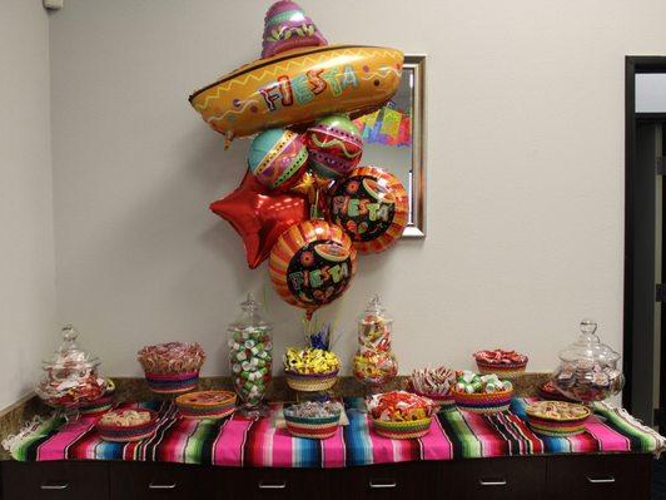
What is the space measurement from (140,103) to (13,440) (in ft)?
4.02

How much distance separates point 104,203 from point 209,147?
44 cm

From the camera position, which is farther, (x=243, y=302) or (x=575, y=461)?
(x=243, y=302)

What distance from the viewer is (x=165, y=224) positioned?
2.40m

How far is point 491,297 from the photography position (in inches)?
95.9

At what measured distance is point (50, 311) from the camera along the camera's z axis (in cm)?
236

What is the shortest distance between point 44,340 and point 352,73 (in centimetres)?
142

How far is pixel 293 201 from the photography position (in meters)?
2.16

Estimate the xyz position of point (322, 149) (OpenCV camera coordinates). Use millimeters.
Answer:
(-34, -319, 2064)

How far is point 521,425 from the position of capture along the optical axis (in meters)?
2.09

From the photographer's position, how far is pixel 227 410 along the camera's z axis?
216cm

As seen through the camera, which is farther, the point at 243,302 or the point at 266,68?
the point at 243,302

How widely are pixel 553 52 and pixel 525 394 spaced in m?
1.28

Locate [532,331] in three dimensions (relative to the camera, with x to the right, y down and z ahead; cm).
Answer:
(75, 31, 245)

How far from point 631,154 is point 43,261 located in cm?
219

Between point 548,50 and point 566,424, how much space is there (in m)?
1.34

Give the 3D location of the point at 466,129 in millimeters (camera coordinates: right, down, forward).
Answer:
(496, -447, 2415)

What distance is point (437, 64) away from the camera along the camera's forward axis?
2.40 meters

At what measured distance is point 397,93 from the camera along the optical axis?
2.39 meters

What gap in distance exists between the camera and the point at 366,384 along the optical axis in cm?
225

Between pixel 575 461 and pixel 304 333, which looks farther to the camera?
pixel 304 333
